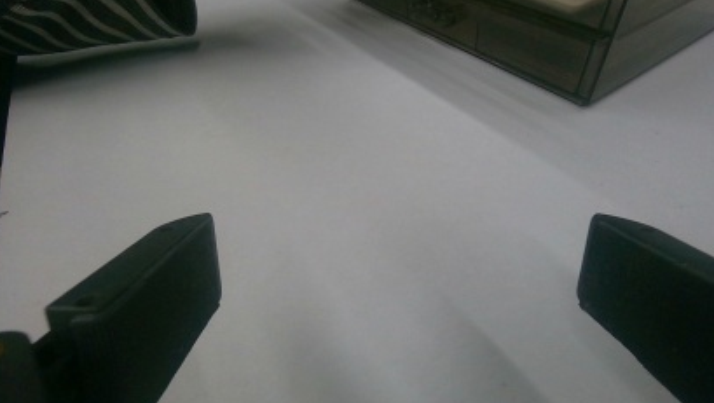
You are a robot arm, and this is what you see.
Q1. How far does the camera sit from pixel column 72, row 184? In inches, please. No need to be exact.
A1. 8 inches

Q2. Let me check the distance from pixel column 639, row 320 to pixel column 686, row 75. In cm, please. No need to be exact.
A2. 20 centimetres

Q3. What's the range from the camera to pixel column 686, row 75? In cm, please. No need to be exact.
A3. 21 centimetres

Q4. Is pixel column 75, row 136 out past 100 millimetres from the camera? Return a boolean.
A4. true

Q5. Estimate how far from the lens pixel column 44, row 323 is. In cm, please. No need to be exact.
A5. 14 centimetres

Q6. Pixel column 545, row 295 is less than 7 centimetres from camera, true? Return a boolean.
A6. false

